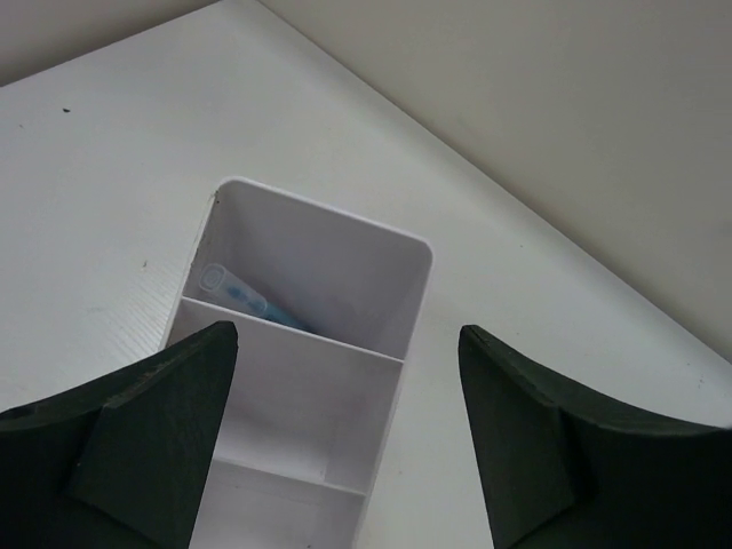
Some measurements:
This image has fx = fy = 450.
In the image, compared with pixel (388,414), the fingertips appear higher.
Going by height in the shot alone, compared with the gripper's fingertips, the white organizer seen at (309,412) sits lower.
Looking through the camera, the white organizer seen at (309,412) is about 26.0 centimeters away.
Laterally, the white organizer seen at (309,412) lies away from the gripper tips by 2.5 centimeters to the left.
